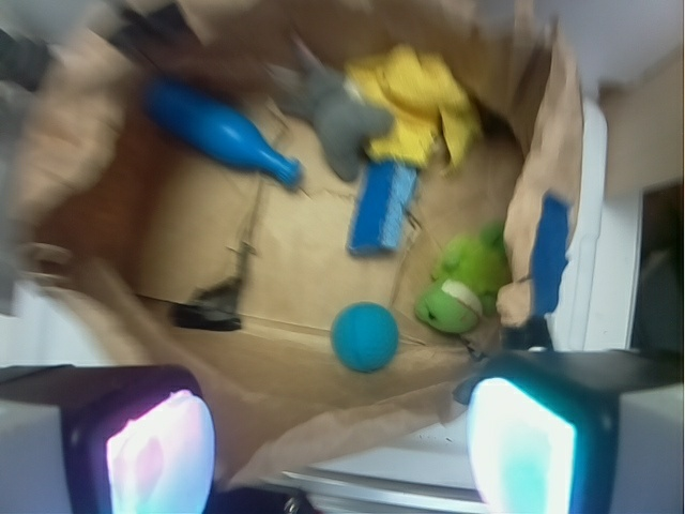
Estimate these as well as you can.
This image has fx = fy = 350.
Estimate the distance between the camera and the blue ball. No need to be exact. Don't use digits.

Eight inches

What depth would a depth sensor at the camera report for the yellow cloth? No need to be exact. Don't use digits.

Eight inches

